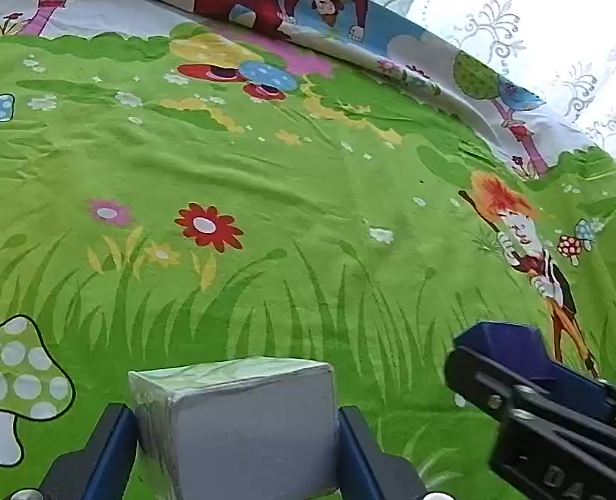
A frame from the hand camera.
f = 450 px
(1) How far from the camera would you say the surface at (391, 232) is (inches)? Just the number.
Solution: 13.2
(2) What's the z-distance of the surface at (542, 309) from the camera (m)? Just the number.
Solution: 0.382
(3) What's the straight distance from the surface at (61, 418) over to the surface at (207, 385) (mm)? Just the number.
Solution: 117
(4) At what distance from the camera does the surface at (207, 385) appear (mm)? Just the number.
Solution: 92
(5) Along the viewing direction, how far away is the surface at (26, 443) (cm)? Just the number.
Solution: 14.9
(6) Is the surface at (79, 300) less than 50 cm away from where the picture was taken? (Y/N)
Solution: Y
